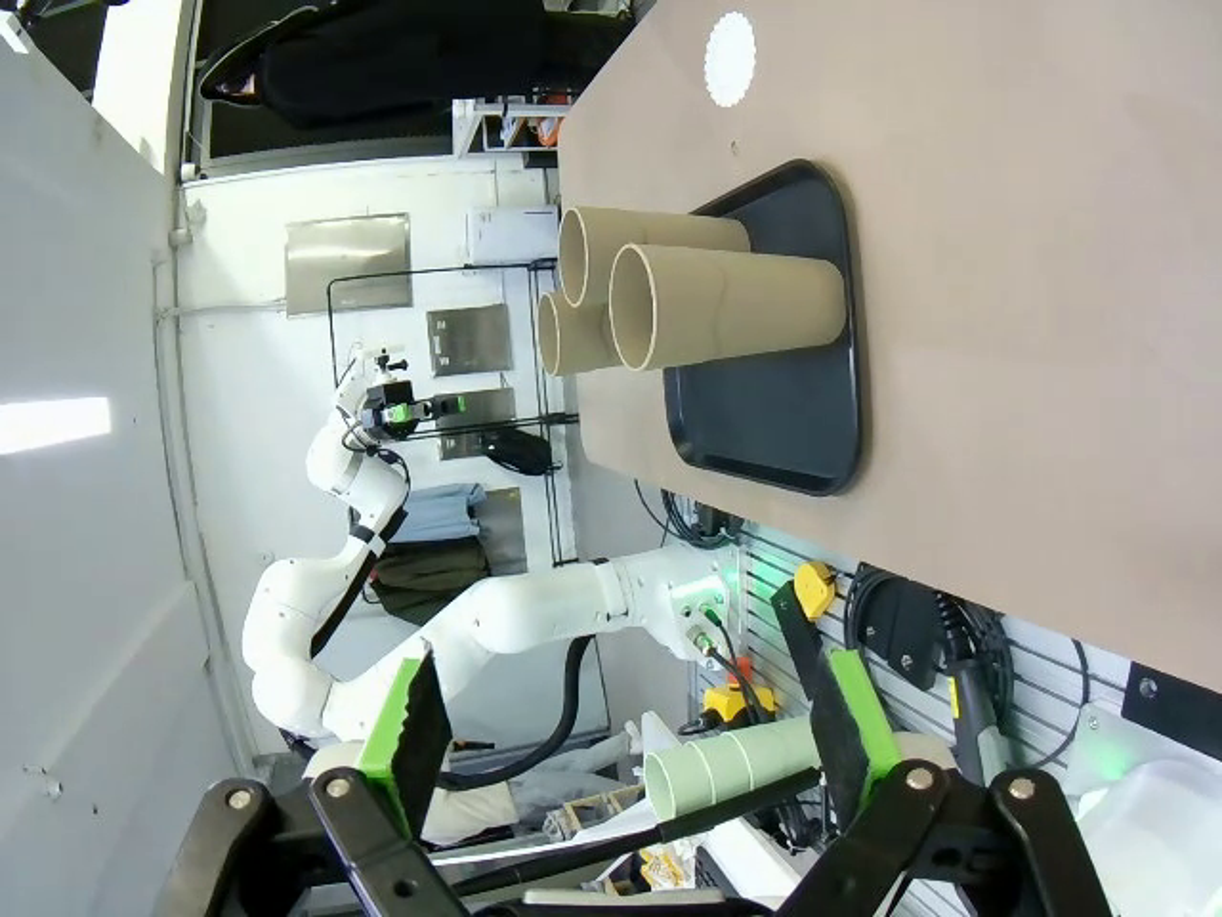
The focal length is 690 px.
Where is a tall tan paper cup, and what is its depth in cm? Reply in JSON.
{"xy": [684, 304], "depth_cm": 42.3}
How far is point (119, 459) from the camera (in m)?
2.797
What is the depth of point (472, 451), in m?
4.285
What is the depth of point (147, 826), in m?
2.253
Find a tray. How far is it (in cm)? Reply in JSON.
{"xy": [770, 419], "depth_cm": 60.3}
